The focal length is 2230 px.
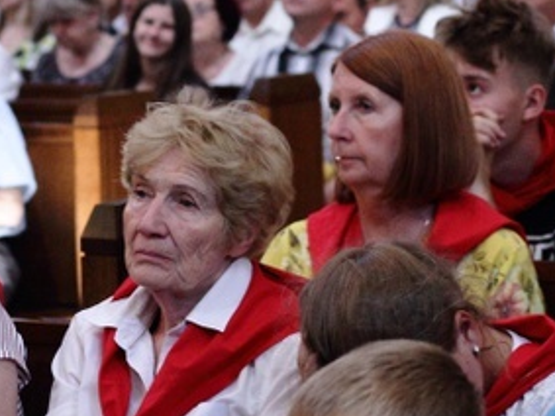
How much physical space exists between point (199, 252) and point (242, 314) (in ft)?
0.41

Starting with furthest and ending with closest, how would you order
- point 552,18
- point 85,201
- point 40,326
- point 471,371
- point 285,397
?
point 552,18 → point 85,201 → point 40,326 → point 285,397 → point 471,371

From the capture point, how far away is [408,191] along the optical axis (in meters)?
4.01

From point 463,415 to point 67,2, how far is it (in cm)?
646

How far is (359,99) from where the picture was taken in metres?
4.00

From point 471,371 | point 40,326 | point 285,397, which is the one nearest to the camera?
point 471,371

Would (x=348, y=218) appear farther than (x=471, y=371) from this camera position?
Yes

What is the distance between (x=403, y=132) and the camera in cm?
398

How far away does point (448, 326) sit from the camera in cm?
287

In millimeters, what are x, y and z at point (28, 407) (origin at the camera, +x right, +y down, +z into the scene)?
(-483, 386, 4319)

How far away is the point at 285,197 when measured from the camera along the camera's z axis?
3732 mm

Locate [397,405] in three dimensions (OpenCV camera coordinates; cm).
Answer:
(13, 21, 242)

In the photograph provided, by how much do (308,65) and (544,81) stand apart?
3.69 m

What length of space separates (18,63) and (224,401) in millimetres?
7023

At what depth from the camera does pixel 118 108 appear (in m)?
6.90

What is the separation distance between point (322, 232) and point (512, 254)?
36 cm

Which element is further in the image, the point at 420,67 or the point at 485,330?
the point at 420,67

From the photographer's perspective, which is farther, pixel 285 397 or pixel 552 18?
pixel 552 18

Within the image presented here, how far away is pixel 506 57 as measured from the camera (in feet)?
15.7

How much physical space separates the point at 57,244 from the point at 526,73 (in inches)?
97.4

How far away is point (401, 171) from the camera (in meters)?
3.98

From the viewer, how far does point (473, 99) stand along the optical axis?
486cm

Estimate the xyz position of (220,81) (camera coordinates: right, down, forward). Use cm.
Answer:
(-23, -50, 887)
